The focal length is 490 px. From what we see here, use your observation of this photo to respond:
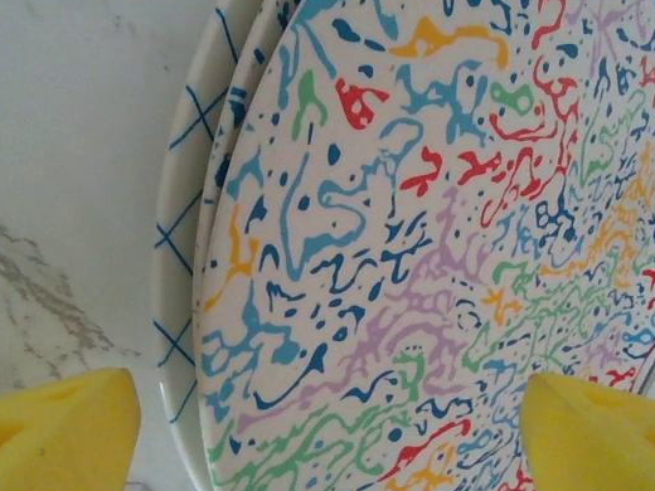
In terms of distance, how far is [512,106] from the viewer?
138mm

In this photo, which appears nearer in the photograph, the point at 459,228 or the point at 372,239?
the point at 372,239

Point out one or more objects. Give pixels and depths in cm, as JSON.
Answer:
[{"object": "grid-patterned plate", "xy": [182, 258], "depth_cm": 9.2}]

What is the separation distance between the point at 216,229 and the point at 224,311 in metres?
0.017

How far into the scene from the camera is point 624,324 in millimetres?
239

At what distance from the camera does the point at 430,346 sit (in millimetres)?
146

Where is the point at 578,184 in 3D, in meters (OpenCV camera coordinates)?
(0.089, -0.022, 0.174)

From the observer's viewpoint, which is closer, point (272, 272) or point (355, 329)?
point (272, 272)

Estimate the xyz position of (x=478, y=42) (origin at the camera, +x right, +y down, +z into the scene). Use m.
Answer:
(0.037, -0.050, 0.121)

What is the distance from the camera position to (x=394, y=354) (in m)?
0.137

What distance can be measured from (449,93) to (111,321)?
94 millimetres

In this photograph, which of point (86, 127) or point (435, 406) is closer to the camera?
point (86, 127)

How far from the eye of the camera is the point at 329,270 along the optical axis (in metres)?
0.113

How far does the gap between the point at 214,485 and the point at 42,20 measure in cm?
9.6

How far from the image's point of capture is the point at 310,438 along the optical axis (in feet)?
0.408

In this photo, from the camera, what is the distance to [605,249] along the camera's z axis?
7.98 inches

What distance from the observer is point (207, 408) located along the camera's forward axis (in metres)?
0.099
